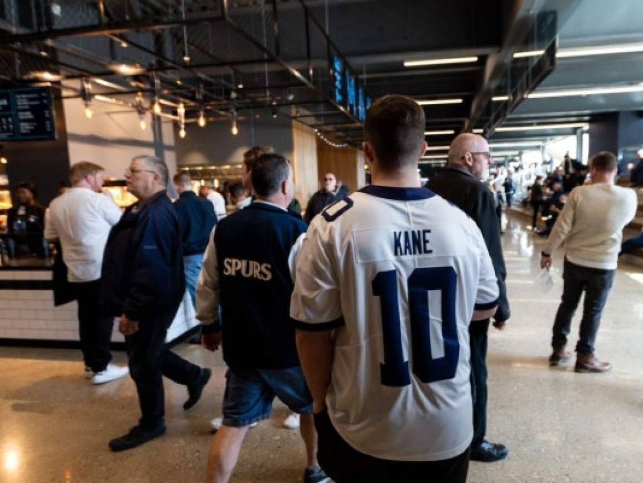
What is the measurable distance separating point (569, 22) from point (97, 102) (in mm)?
8500

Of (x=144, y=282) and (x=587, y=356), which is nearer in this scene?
(x=144, y=282)

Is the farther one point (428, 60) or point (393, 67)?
point (393, 67)

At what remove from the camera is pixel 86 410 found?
3066mm

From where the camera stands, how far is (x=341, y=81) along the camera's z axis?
7.49 metres

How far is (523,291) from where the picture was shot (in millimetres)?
5804

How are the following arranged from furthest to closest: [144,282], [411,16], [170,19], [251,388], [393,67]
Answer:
[393,67]
[411,16]
[170,19]
[144,282]
[251,388]

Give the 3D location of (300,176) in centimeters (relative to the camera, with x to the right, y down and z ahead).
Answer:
(-63, -196, 1368)

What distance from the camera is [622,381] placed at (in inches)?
125

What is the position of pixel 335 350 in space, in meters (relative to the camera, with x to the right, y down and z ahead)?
(0.04, 0.29, 1.21)

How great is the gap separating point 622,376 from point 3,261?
217 inches

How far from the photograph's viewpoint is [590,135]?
684 inches

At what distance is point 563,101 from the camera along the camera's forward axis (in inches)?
521

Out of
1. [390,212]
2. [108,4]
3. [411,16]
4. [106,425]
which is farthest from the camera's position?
[411,16]

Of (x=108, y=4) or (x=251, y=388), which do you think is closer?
(x=251, y=388)

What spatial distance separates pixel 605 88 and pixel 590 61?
303 cm

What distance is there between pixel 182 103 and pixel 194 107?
1465 millimetres

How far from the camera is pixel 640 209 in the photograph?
10105 millimetres

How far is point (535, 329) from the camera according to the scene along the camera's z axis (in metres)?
4.32

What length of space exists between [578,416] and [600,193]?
4.97ft

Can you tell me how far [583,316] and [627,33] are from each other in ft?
21.8

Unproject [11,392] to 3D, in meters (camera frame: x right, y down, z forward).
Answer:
(-2.30, 1.12, 3.41)

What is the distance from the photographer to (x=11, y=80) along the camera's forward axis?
203 inches
